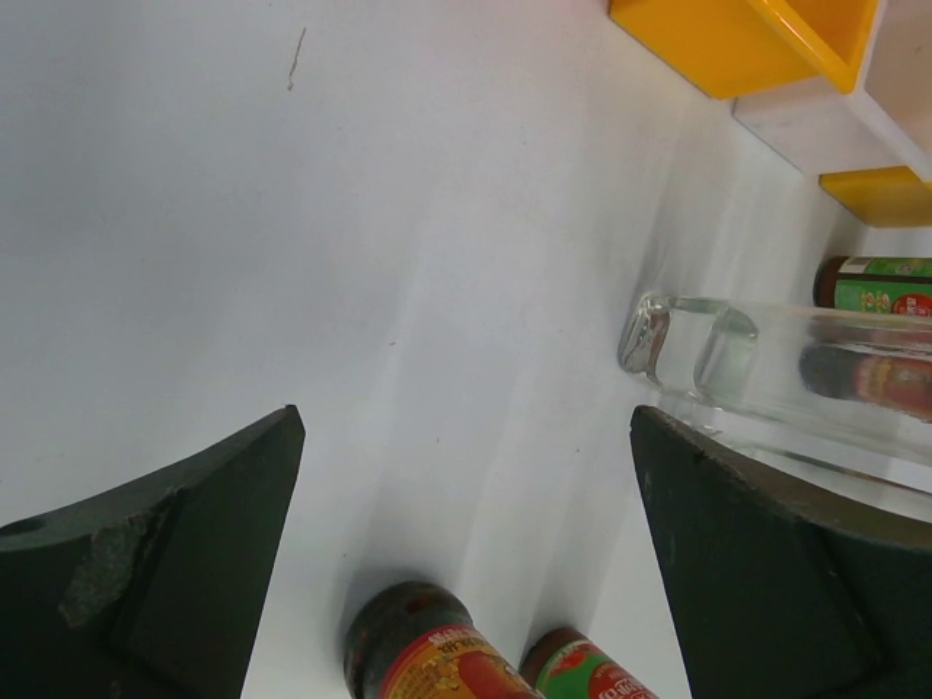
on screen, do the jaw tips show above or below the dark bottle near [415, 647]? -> Above.
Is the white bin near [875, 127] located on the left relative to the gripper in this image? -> No.
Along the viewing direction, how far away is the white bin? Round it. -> 32 centimeters.
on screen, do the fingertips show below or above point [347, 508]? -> Above.
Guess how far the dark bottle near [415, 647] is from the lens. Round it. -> 24 centimeters.
